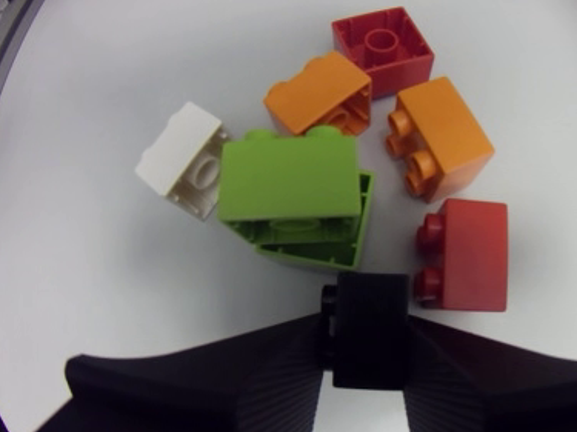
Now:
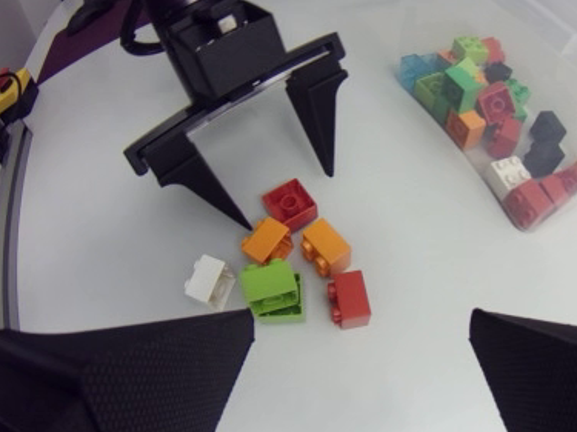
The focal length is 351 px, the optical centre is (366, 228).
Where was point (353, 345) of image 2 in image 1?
hidden
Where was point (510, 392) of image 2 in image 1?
on the gripper
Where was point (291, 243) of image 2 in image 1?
[368, 115]
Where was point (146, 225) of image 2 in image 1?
[141, 60]
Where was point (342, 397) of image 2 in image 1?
out of view
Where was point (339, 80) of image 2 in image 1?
out of view
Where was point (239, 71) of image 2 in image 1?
out of view
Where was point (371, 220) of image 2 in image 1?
[517, 118]
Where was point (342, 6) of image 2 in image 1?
out of view
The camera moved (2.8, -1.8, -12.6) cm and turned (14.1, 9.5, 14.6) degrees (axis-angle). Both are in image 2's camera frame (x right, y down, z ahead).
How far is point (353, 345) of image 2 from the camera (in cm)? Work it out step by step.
In image 1: hidden, so can't triangulate
Estimated depth ≈ 23.6 cm
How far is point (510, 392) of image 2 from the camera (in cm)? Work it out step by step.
In image 1: it moves with the camera, so can't triangulate
Estimated depth ≈ 7.7 cm
